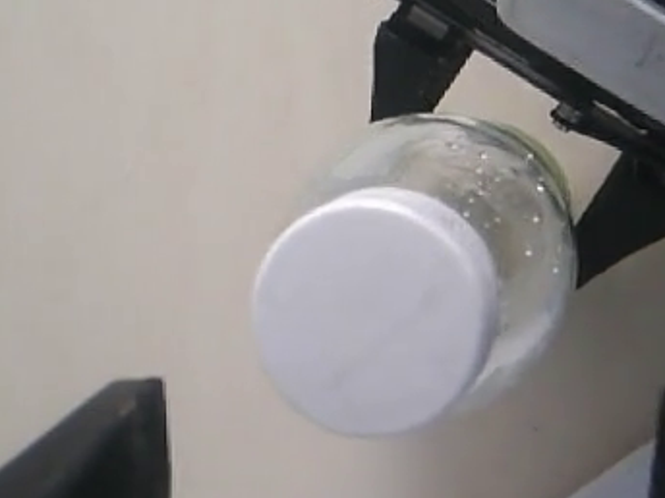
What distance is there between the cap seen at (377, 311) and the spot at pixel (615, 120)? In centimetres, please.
15.8

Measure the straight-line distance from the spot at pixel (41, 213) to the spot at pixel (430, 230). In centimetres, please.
34.4

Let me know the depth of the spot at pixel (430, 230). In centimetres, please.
14.2

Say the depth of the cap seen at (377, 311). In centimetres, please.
14.5

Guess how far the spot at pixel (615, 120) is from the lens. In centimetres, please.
27.5

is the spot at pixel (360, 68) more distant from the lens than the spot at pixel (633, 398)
Yes.

